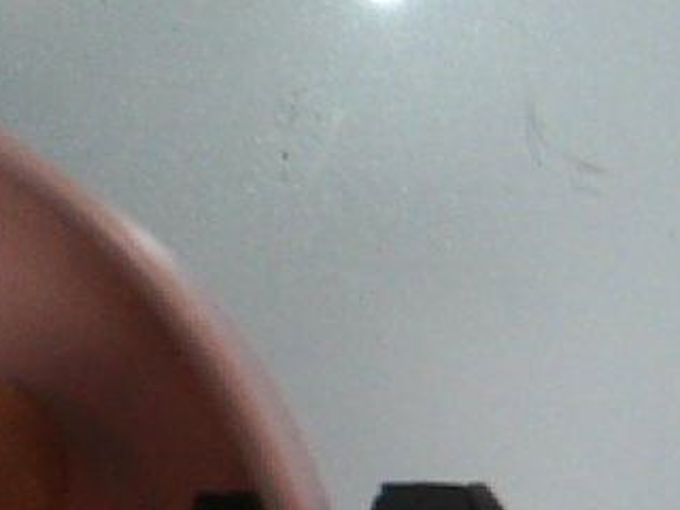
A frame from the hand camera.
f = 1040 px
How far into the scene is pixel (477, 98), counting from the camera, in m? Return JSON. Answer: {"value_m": 0.317}
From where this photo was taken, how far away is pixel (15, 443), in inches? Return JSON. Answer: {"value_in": 5.7}
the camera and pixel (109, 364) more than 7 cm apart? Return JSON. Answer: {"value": true}
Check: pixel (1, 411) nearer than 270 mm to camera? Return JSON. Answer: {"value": true}
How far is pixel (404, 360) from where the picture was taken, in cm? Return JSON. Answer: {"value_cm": 29.8}
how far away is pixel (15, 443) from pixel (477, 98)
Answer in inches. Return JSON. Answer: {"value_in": 8.1}
